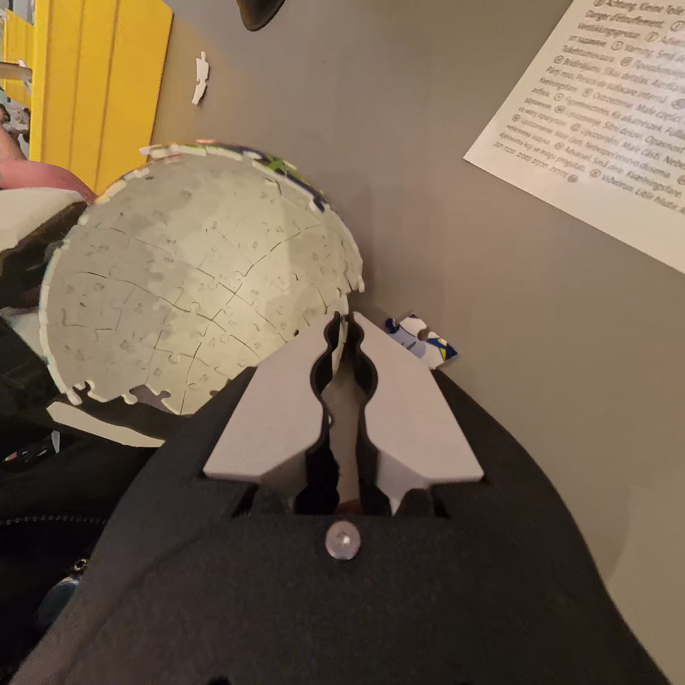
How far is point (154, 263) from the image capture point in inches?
5.33

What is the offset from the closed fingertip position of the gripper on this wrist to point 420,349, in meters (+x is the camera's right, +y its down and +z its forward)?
(0.036, 0.018, -0.019)

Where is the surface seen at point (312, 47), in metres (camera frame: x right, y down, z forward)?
(-0.019, -0.191, 0.186)

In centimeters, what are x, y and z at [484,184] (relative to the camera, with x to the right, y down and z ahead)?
(5.8, -6.5, 11.8)

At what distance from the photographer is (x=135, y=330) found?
141 millimetres

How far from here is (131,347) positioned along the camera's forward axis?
0.464ft

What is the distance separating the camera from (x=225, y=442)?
0.07 meters

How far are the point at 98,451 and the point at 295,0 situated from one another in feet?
1.29

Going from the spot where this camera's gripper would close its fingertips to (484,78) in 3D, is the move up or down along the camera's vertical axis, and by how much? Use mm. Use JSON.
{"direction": "up", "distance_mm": 94}

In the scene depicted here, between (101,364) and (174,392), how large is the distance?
40mm

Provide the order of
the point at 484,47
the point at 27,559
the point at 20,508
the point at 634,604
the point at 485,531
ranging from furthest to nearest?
the point at 20,508
the point at 27,559
the point at 484,47
the point at 634,604
the point at 485,531

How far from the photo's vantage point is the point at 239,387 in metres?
0.09

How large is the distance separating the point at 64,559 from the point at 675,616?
0.32 meters

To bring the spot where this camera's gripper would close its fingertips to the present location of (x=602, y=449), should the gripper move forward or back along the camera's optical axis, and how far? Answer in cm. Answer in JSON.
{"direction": "back", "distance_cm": 5.9}

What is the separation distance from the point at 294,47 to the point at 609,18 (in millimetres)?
187

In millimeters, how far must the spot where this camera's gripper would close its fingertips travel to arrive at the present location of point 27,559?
262

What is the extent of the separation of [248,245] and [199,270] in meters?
0.03

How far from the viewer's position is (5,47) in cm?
117.6

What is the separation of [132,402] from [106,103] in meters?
0.41

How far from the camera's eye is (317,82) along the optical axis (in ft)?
0.60

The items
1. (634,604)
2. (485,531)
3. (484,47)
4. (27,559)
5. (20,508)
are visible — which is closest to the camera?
(485,531)

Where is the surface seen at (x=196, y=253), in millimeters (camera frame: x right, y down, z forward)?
(-72, -44, 142)

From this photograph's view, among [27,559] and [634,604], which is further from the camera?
[27,559]

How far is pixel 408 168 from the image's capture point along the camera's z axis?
0.461 feet

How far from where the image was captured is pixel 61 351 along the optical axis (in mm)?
113
